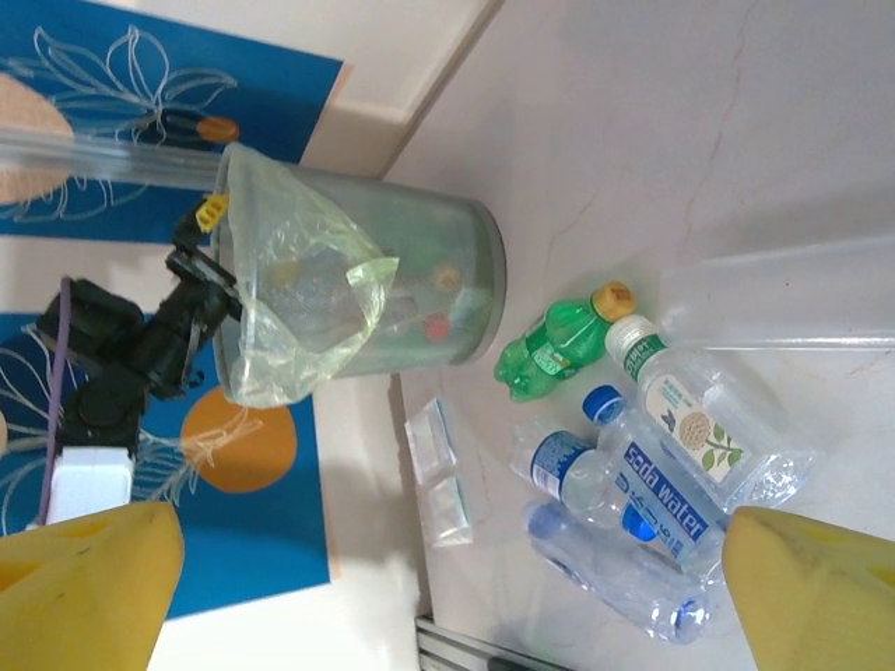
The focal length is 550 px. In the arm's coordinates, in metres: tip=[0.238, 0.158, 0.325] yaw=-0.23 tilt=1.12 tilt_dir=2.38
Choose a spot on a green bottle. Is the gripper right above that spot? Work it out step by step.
Green bottle: pixel (560, 343)
Spot straight below the gripper: right of the picture
Gap right in the picture ≈ -0.273 m
Gap up in the picture ≈ 0.031 m
Picture right, in the arm's axes = (cos(yaw), sin(yaw)) = (cos(-0.23), sin(-0.23)) = (0.974, -0.228)
Picture up, in the arm's axes = (-sin(yaw), cos(yaw)) = (0.228, 0.974)
Move = gap right · picture right + gap up · picture up = -0.273 · (0.974, -0.228) + 0.031 · (0.228, 0.974) = (-0.259, 0.092) m
New position = tip + move = (0.238, 0.158) + (-0.259, 0.092) = (-0.021, 0.250) m
Length of the move = √((-0.259)² + 0.092²) = 0.275 m
Lined up (within 0.02 m)? 0.275 ≥ 0.02, so no
